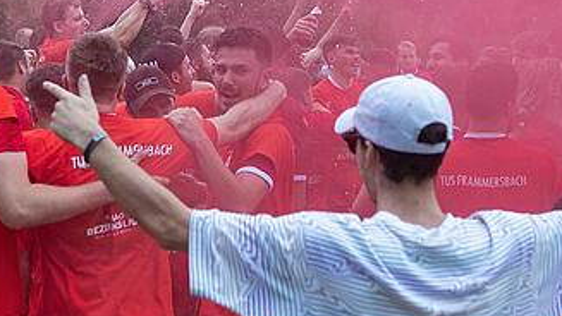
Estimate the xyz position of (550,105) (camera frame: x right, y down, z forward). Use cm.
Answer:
(183, -36, 826)

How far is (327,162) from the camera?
7.25 m

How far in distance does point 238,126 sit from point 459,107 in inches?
80.4

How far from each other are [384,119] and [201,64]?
5.68m

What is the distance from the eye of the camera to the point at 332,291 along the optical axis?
2882 mm

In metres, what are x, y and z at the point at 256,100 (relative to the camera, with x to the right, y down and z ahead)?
(-0.11, -0.26, 5.40)

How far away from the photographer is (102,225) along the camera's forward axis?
4589 mm

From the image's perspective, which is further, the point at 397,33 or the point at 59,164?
the point at 397,33

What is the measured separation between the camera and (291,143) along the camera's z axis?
5.63 meters

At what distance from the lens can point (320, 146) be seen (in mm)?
7208

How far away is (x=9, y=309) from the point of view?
14.9ft

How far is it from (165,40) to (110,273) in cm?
309

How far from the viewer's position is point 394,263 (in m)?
2.85

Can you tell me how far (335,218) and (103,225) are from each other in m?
1.86

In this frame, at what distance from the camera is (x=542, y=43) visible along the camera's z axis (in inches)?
326

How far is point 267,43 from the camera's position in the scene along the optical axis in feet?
18.9

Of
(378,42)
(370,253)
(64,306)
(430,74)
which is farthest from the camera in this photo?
(378,42)

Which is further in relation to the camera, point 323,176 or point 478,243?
point 323,176

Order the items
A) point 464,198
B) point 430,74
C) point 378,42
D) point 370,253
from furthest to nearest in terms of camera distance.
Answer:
point 378,42 → point 430,74 → point 464,198 → point 370,253

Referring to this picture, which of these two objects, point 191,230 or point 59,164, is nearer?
point 191,230

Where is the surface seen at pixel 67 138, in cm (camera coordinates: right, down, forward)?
(-55, -5, 305)

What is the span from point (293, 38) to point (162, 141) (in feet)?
11.4

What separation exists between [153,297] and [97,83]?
886 mm
